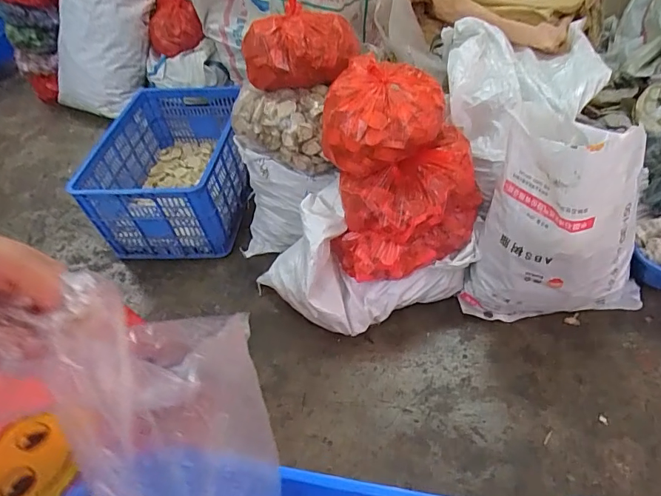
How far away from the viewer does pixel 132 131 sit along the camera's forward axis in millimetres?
1760

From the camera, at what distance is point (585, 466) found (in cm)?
93.4

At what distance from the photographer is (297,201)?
1.313 meters

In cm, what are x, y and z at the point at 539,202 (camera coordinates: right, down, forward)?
(48.7, -10.6, 98.5)

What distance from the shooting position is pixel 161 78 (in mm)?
2085

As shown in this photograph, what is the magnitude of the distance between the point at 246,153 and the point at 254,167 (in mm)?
46

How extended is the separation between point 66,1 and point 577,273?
7.457 ft

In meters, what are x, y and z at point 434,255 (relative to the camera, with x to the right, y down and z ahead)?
(0.282, 0.021, 1.173)

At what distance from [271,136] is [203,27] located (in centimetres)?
111.0

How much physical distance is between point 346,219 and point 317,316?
0.930 ft

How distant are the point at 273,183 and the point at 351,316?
0.466m

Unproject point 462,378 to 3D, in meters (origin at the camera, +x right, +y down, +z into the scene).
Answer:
(0.348, 0.342, 1.124)

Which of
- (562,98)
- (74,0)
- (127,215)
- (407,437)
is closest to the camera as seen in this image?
(407,437)

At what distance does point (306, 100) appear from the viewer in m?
1.190

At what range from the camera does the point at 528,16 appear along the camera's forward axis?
1.722 metres

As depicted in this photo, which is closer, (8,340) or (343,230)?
(8,340)

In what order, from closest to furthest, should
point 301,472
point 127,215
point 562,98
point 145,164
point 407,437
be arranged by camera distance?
1. point 301,472
2. point 407,437
3. point 562,98
4. point 127,215
5. point 145,164

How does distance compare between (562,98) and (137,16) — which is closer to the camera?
(562,98)

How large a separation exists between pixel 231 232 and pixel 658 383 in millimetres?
1322

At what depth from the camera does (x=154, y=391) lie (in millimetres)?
345

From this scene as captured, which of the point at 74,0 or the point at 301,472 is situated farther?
the point at 74,0

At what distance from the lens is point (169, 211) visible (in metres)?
1.397

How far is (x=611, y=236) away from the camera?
3.154ft
